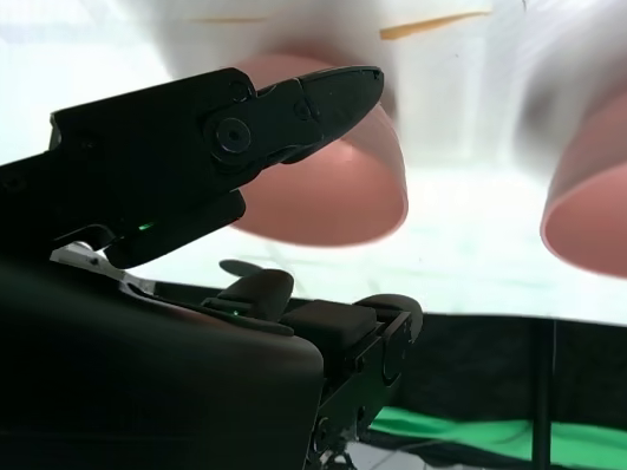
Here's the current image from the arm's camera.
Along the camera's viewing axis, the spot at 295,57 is 21 centimetres out.
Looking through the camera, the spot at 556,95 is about 20 centimetres away.
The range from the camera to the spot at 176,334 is 7 centimetres.
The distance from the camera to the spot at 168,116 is 8 centimetres.
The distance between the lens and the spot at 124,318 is 6 centimetres.
